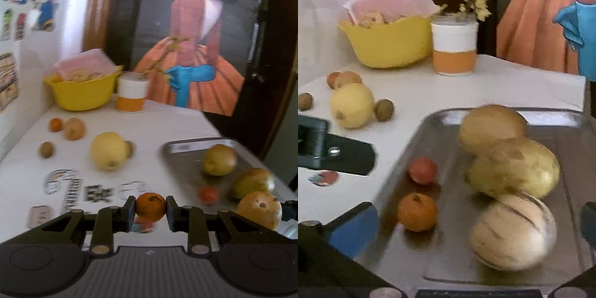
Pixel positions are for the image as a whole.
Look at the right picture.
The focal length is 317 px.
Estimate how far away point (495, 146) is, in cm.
23.9
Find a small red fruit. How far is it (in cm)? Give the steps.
Pixel: (422, 170)
Edges: (407, 167), (437, 175)
Span in pixels = sqrt((437 - 407)**2 + (175 - 167)**2) = 31 px
Real span ~ 2.6 cm
Depth = focal length * real span / span in pixels = 317 * 2.6 / 31 = 26.6 cm
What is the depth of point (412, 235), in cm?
21.5
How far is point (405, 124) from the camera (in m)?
0.380
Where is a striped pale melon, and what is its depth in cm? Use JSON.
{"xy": [513, 233], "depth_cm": 16.2}
